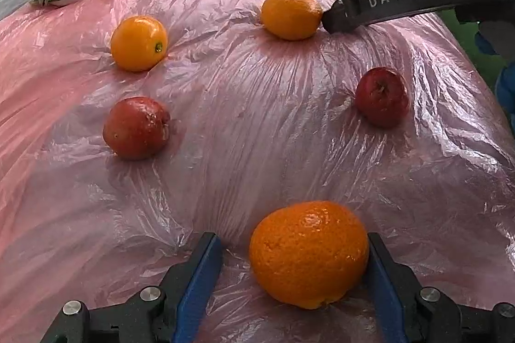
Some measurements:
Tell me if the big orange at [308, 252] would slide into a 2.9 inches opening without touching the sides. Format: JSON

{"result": true}

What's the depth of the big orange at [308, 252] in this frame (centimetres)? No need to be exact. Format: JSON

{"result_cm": 9}

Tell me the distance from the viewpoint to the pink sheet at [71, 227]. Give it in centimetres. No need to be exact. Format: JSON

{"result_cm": 9}

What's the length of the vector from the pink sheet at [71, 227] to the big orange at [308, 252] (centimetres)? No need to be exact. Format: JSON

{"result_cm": 10}

